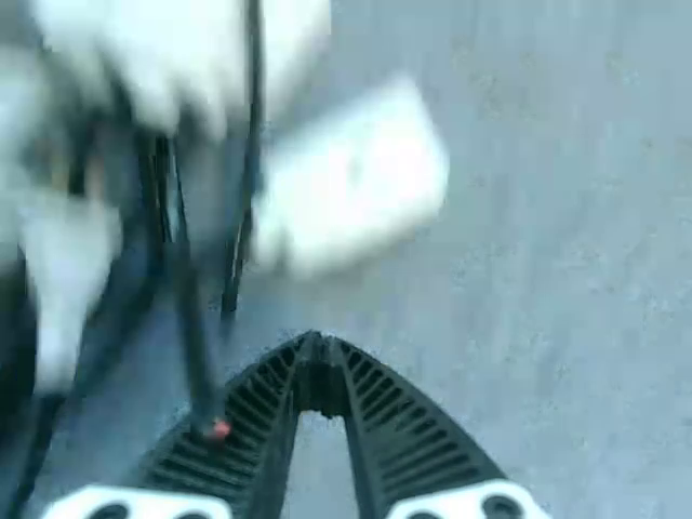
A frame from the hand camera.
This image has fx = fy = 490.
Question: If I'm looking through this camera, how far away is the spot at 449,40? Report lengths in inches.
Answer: The camera is 9 inches from the spot at 449,40.

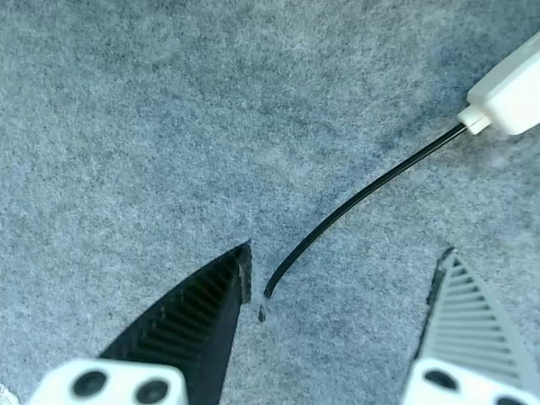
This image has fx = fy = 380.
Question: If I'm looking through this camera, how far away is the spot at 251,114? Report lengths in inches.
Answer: The camera is 7 inches from the spot at 251,114.

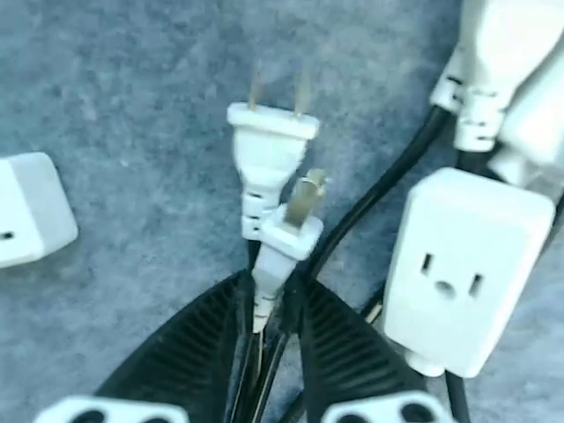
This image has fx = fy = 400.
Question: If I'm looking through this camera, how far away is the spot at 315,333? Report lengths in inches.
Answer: The camera is 4 inches from the spot at 315,333.

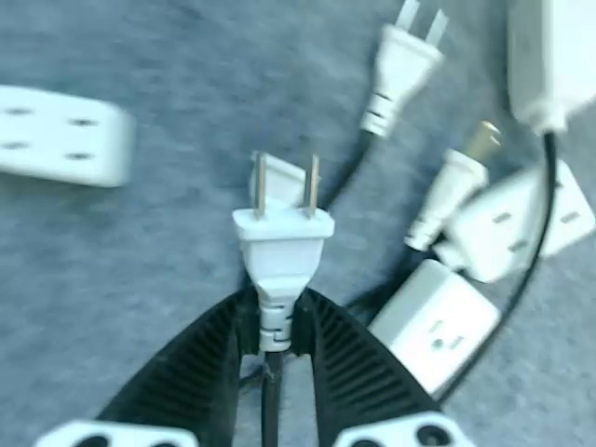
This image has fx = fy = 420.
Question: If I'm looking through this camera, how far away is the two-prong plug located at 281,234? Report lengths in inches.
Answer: The camera is 4 inches from the two-prong plug located at 281,234.

